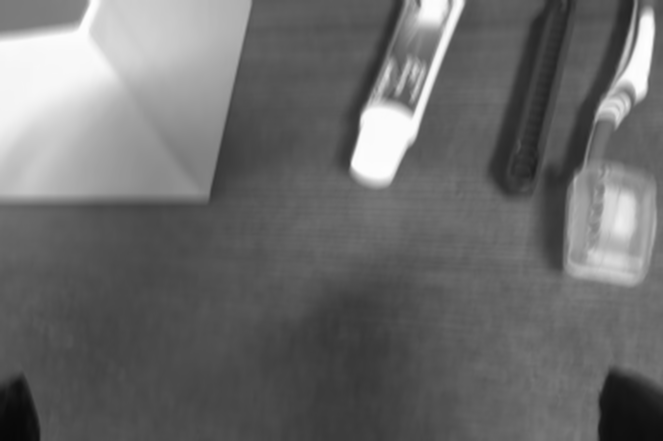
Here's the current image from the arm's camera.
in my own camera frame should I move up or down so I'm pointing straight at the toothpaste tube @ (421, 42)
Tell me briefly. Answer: Up from the camera's view.
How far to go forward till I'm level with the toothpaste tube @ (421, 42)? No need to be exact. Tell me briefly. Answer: Approximately 0.15 m.
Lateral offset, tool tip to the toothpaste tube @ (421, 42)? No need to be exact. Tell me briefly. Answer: Roughly 0.04 m right for the toothpaste tube @ (421, 42).
